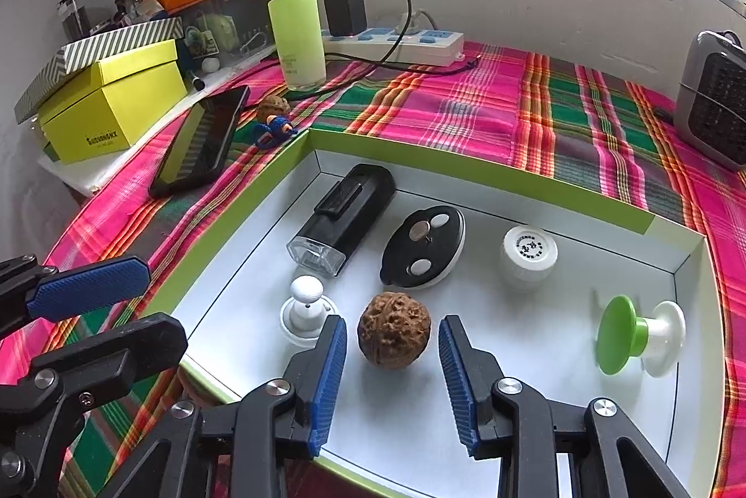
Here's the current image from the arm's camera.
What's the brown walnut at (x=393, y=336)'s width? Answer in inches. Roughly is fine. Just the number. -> 1
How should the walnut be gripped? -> Firmly around its sides, without crushing it
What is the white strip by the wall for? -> Supplying power to plugs
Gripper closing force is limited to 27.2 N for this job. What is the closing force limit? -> The closing force limit is 27.2 N.
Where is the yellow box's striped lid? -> The striped lid is resting on top of the yellow box.
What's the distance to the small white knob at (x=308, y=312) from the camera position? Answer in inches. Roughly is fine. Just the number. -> 5
